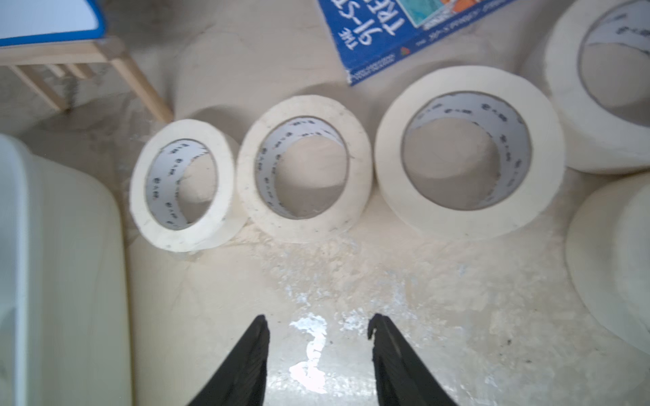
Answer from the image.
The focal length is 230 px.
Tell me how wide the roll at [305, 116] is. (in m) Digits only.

0.114

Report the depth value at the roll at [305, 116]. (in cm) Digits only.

19.0

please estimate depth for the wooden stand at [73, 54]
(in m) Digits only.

0.191

